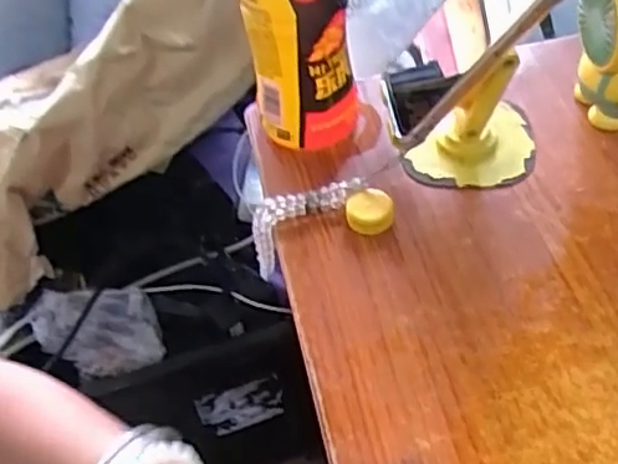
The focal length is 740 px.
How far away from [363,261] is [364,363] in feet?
0.23

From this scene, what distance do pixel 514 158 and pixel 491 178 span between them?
0.079 feet

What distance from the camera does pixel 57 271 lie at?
842 millimetres

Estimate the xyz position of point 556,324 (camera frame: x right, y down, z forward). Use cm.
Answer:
(13.8, 5.2, 40.3)

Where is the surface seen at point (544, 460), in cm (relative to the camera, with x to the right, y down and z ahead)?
(11.5, 11.2, 35.4)

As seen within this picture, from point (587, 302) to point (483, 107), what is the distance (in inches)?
5.75

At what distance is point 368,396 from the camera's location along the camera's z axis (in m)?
0.39

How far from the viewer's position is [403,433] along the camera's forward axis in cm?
37.1

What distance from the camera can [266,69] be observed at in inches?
18.80

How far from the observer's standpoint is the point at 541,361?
389 mm

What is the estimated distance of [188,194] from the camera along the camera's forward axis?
95.1 cm

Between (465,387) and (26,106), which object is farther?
(26,106)

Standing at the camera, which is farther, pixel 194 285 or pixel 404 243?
pixel 194 285

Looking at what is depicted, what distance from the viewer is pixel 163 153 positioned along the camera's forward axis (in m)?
0.86

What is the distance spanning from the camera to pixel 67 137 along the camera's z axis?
77.2 cm

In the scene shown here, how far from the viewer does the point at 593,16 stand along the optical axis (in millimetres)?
463

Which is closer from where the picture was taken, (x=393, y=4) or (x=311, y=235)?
(x=311, y=235)

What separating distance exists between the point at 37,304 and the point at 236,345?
0.21 meters

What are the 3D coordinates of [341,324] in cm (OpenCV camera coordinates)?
(1.9, 5.2, 41.6)

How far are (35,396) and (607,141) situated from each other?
0.39 m

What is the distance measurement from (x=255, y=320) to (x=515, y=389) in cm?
42.6

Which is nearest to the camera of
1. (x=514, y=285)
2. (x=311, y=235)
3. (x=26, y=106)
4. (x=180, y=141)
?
(x=514, y=285)

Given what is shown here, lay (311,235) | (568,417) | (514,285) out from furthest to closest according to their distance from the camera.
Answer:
(311,235) > (514,285) > (568,417)
